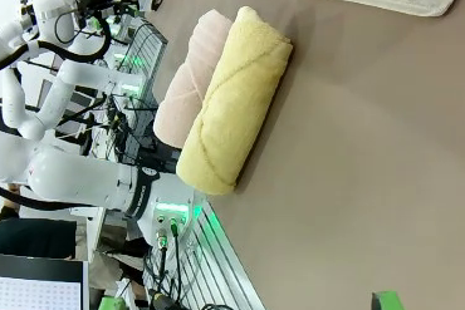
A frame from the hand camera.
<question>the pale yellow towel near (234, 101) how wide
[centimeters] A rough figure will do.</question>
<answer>8 centimeters</answer>
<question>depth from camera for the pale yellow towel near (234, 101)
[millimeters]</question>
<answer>520 millimeters</answer>
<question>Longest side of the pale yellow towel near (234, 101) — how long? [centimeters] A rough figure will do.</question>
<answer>22 centimeters</answer>
